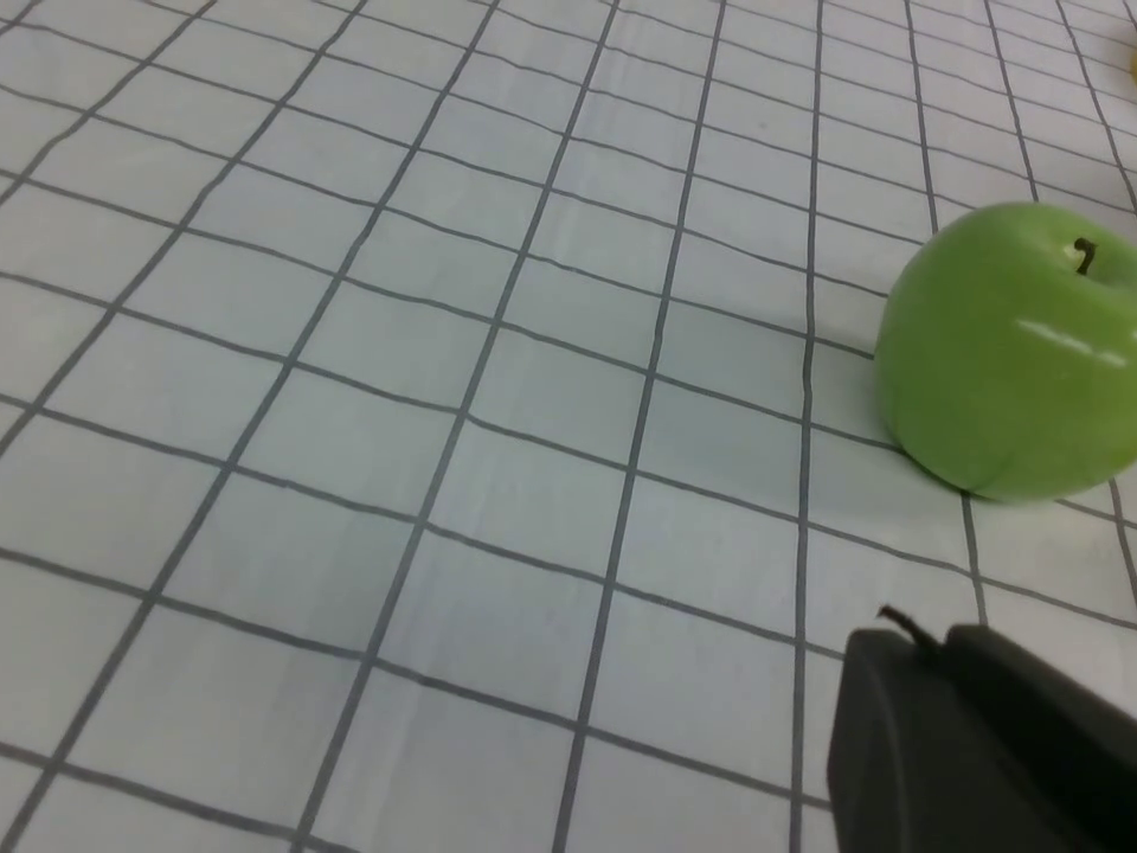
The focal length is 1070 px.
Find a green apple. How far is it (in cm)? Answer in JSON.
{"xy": [1039, 333], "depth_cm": 26.7}
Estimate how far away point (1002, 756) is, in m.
0.091
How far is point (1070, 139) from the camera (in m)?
0.491
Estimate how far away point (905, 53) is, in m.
0.518
